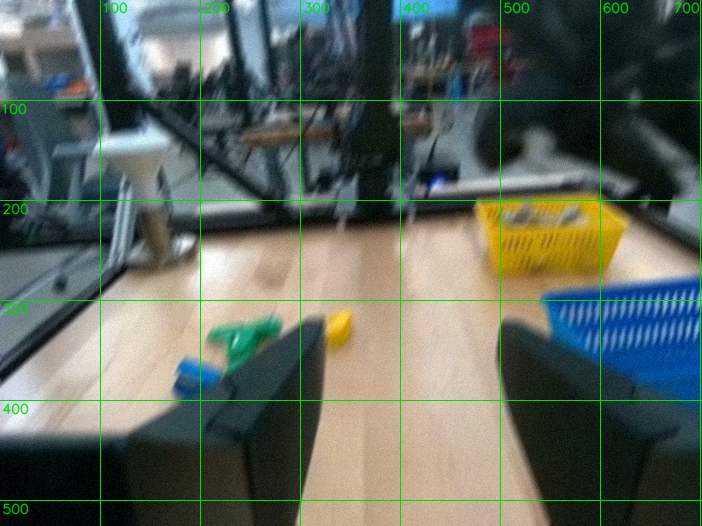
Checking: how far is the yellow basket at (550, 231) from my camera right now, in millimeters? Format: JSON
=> {"answer_mm": 520}
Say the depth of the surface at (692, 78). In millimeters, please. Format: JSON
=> {"answer_mm": 275}
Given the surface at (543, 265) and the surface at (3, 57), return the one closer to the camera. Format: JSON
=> {"answer": "surface at (543, 265)"}
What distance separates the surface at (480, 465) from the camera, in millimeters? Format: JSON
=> {"answer_mm": 306}
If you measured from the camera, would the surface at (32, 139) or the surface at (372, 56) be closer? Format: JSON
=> {"answer": "surface at (372, 56)"}
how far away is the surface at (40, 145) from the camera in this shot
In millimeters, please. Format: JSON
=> {"answer_mm": 1873}
